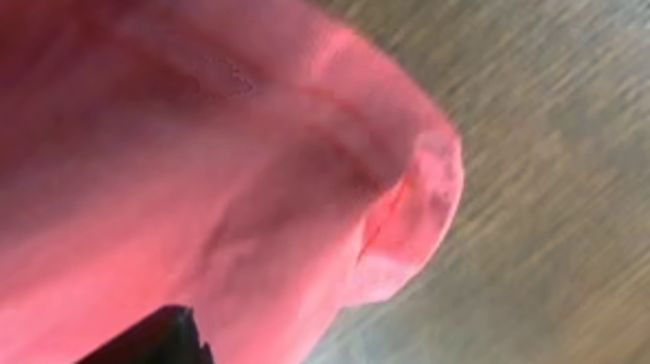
What depth would a depth sensor at the camera report for the spot at pixel (567,336) (inches)? Answer in JSON. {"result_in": 7.2}
What depth would a depth sensor at the camera report for the spot at pixel (200,205) (inches)? Answer in JSON. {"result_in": 6.0}
What depth would a depth sensor at the camera report for the spot at pixel (7,73) (inches)? Answer in JSON. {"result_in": 5.4}
What depth would a depth sensor at the camera report for the spot at pixel (514,336) (inches)? Answer in JSON. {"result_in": 7.2}
What depth would a depth sensor at the camera report for the spot at pixel (576,347) (inches)? Answer in JSON. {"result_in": 7.3}
What depth would a depth sensor at the camera report for the spot at pixel (376,156) (inches)? Answer in JSON. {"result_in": 5.7}
